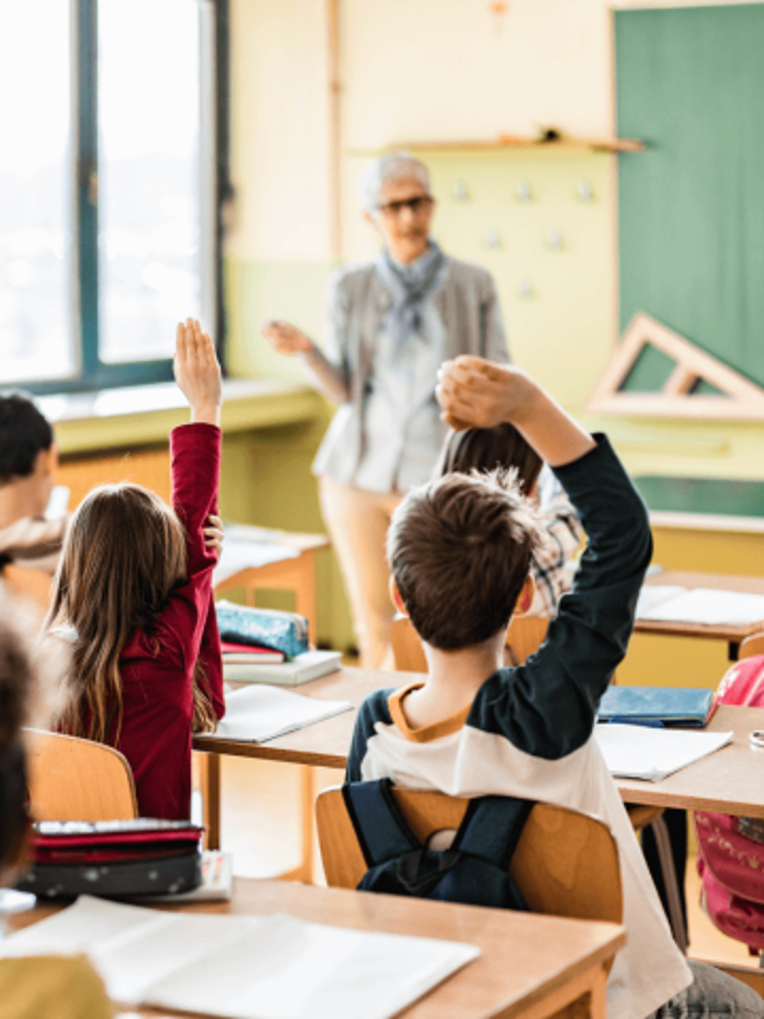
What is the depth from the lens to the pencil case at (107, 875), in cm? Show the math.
Edges: (14, 884), (201, 871)
Real size across the view ≈ 18.5 cm
Size in the image = sqrt((201 - 14)^2 + (884 - 871)^2) = 187 px
Focal length ≈ 1870 px
Depth = focal length * real size / size in the image = 1870 * 18.5 / 187 = 185.0 cm
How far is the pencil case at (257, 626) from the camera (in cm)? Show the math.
Edges: (217, 624), (308, 638)
Real size across the view ≈ 16.3 cm
Size in the image = sqrt((308 - 217)^2 + (638 - 624)^2) = 92 px
Depth = focal length * real size / size in the image = 1870 * 16.3 / 92 = 331.3 cm
